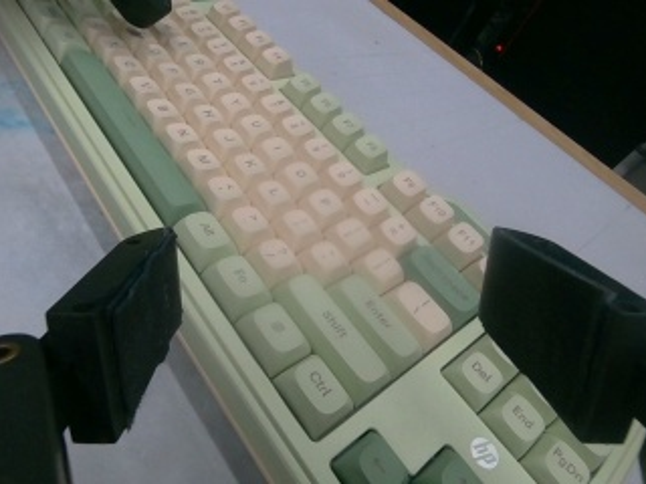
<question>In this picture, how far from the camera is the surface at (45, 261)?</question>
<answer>16.3 cm</answer>
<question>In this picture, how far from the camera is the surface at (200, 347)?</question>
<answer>15.0 cm</answer>
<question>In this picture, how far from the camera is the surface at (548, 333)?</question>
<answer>8.3 cm</answer>
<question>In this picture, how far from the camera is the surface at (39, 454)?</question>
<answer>4.5 cm</answer>
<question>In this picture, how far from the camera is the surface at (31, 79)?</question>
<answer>21.2 cm</answer>
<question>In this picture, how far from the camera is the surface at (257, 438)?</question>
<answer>13.7 cm</answer>
